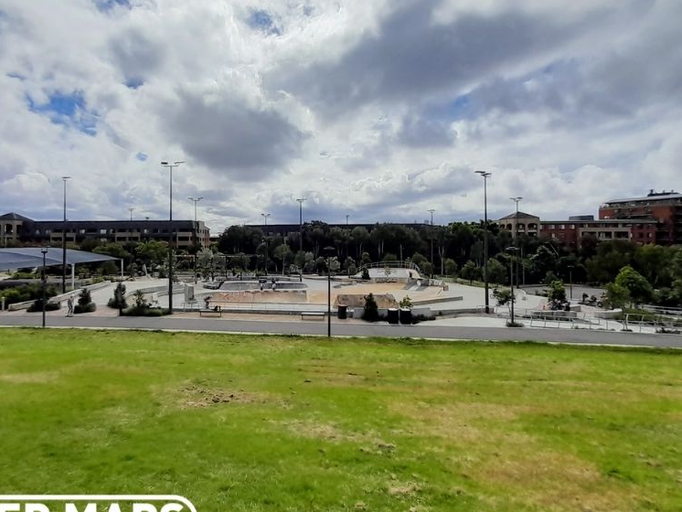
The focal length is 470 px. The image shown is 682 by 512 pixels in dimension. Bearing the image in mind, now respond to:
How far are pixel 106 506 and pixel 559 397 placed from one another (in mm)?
14369

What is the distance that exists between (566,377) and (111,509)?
17.9 metres

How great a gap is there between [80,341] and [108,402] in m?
12.6

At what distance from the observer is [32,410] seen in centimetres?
1220

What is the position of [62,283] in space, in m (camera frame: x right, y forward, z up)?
(-30.35, 48.53, -3.11)

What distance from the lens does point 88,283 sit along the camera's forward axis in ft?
182

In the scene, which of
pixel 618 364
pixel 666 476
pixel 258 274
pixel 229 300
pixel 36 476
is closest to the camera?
pixel 36 476

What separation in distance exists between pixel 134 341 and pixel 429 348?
1568 centimetres

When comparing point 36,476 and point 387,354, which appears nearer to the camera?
point 36,476

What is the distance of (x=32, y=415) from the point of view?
11.8 metres

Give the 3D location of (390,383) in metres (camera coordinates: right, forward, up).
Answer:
(1.75, 17.47, -4.66)

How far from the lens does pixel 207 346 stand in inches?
936

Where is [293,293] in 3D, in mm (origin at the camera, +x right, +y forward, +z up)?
(-5439, 52169, -4280)

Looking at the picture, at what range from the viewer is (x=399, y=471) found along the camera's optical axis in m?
9.91

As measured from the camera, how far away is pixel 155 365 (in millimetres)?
18585

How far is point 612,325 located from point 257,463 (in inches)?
1336

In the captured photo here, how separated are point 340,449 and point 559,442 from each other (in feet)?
18.3

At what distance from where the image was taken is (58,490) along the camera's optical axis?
26.7ft

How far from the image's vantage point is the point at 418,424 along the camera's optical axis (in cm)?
1290

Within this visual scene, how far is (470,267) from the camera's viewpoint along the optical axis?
7127 cm

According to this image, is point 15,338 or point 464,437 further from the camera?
point 15,338

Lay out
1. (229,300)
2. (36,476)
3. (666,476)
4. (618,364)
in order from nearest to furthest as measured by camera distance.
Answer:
1. (36,476)
2. (666,476)
3. (618,364)
4. (229,300)

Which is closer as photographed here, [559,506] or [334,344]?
[559,506]
